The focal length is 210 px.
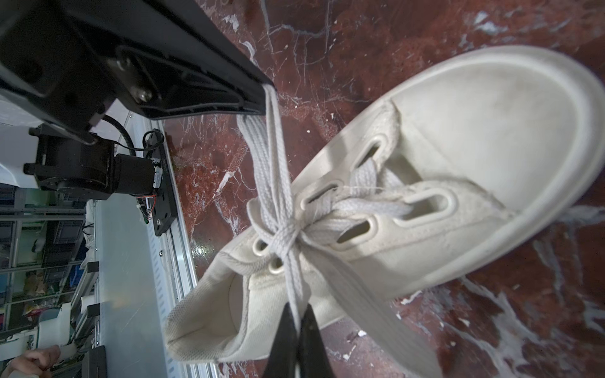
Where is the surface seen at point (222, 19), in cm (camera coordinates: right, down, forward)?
(-10.7, -23.9, 31.7)

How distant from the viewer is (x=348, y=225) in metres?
0.098

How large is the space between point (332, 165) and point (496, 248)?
0.257 feet

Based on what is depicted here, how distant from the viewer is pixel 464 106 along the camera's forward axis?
0.275 ft

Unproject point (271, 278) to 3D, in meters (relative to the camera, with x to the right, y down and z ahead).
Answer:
(-0.012, 0.041, 0.106)

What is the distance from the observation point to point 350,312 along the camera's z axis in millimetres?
90

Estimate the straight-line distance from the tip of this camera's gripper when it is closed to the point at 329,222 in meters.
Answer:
0.041

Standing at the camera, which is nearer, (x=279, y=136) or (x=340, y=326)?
(x=279, y=136)

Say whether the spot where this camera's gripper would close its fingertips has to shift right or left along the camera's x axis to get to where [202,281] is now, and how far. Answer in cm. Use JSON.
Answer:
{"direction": "left", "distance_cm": 6.2}

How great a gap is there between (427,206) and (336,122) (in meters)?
0.110

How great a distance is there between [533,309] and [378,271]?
0.079 metres

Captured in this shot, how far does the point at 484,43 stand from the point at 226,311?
0.227m

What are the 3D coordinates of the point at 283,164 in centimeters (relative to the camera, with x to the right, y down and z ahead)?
(-0.5, -1.1, 9.7)

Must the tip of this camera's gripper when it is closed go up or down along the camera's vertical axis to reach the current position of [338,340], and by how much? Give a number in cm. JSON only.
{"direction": "down", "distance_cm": 5.5}

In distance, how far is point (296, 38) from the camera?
0.218 m

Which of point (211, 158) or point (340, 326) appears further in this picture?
point (211, 158)

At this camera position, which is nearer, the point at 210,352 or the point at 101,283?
the point at 210,352

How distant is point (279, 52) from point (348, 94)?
10.8 cm

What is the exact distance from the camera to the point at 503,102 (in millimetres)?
77

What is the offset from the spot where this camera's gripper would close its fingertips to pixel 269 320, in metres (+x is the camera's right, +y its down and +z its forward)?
(-0.012, 0.011, 0.014)

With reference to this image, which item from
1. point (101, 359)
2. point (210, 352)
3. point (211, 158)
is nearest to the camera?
point (210, 352)

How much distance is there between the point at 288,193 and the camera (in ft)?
0.313

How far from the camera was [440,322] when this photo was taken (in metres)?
0.124

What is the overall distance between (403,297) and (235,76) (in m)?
0.154

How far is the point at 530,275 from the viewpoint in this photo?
0.341ft

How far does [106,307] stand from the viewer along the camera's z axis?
55.9 centimetres

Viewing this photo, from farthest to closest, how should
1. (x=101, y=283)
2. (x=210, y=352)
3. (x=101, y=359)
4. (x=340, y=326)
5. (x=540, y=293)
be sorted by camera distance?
(x=101, y=283)
(x=101, y=359)
(x=340, y=326)
(x=210, y=352)
(x=540, y=293)
